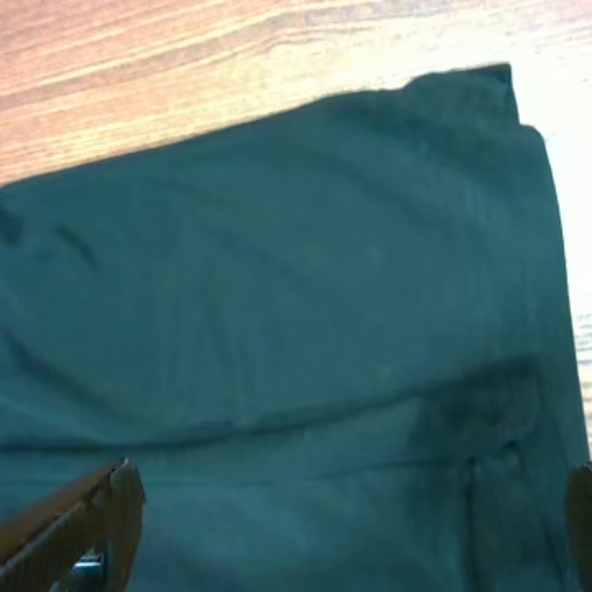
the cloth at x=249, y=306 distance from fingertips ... 234 millimeters
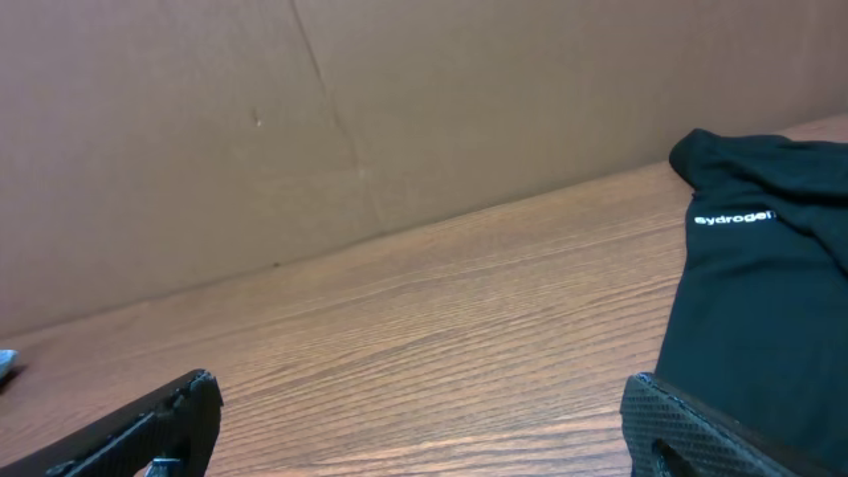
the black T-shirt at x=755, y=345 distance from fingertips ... 302 millimeters
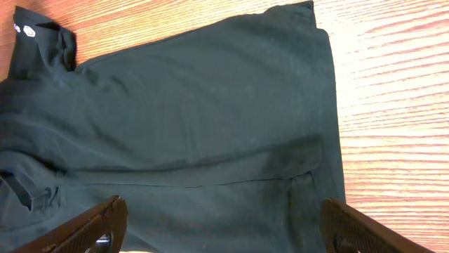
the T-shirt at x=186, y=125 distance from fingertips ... 231 millimeters
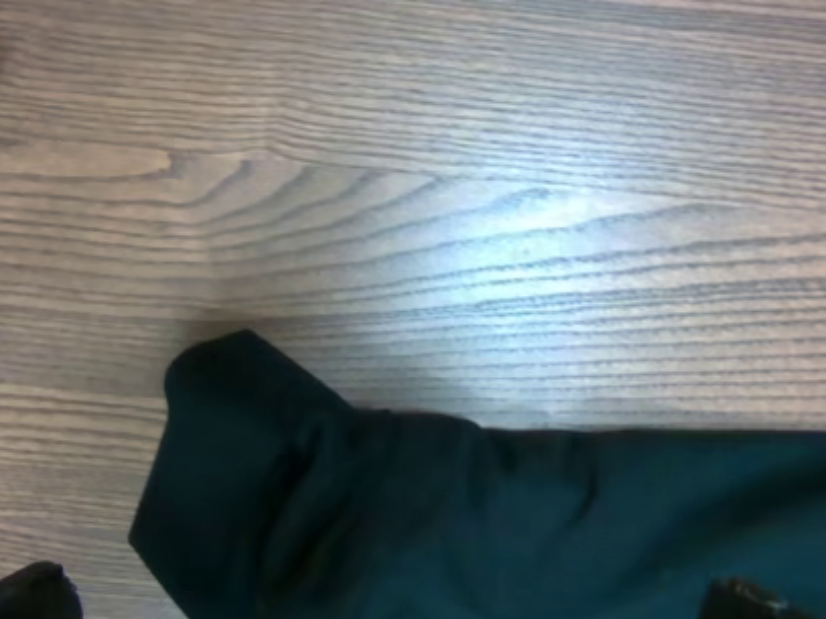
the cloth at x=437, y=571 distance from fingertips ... 242 millimeters
